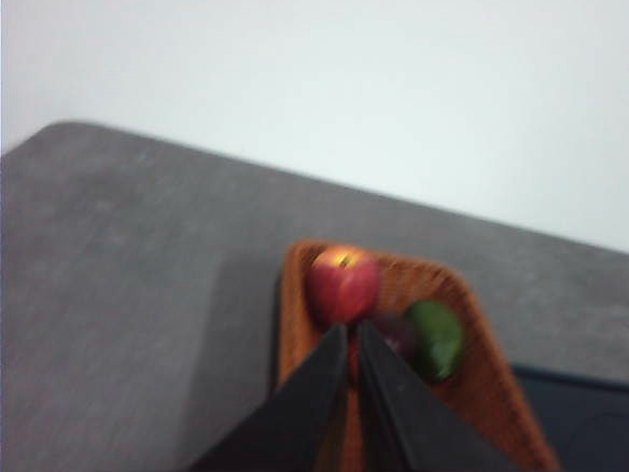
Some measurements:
fingertip-to-green fruit at (x=437, y=341) lateral offset: 7.2 centimeters to the right
end effector line-up move for the basket at (x=474, y=390): 10.2 centimeters to the right / 21.1 centimeters down
fingertip distance (the red fruit at (x=343, y=282)): 30.6 centimeters
the dark purple fruit at (x=399, y=335) offset from gripper (L/R): 3.6 centimeters to the right
up/down move to align with the green fruit at (x=437, y=341) (tool frame): 17.6 centimeters down
